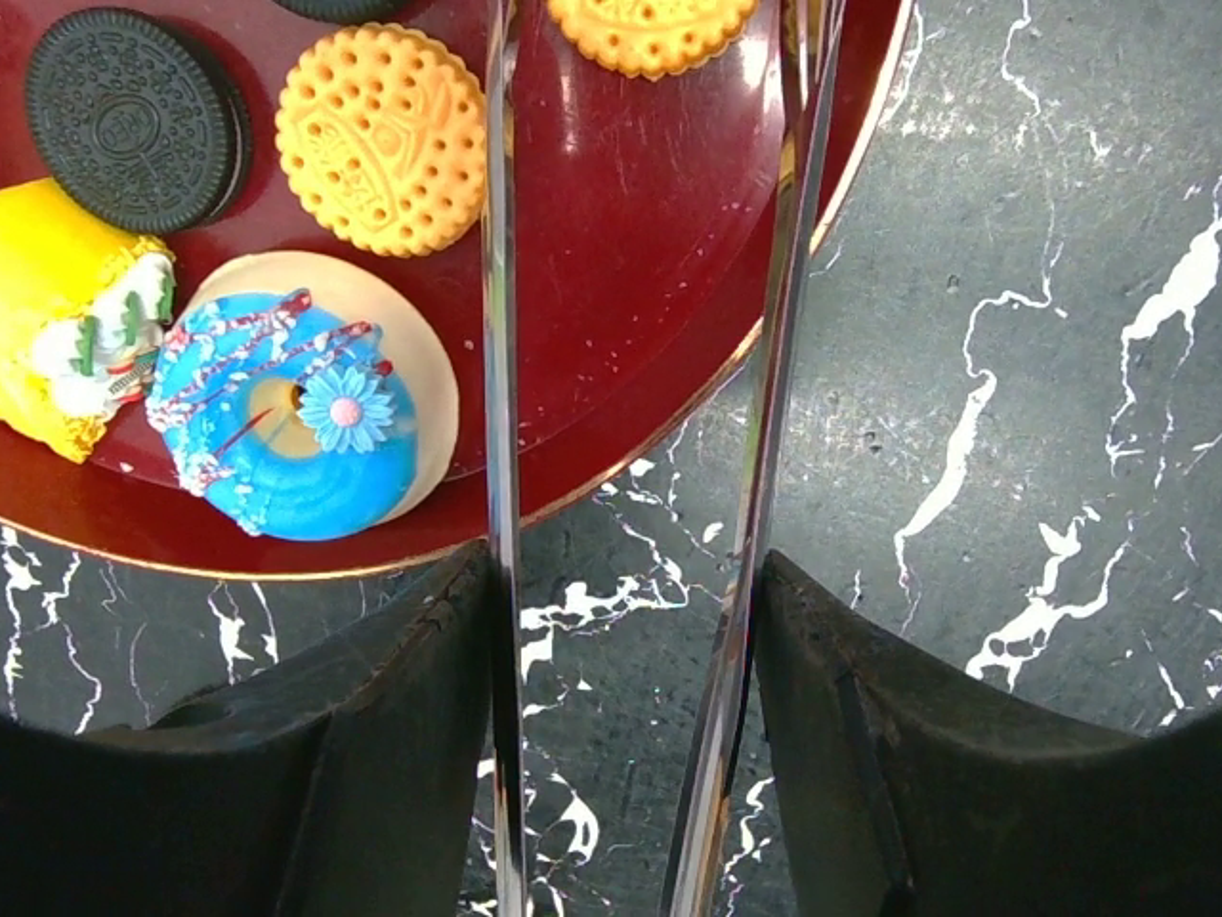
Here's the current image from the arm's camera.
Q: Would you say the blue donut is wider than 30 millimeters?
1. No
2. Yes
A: 2.
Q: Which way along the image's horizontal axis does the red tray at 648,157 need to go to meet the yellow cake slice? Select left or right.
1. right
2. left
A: 2.
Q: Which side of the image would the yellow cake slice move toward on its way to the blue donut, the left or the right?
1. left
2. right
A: 2.
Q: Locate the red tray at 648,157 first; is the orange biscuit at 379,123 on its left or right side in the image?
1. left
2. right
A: 1.
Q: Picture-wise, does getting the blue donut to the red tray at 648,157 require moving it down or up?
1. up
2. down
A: 1.
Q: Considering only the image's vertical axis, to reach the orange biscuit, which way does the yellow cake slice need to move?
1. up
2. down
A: 1.
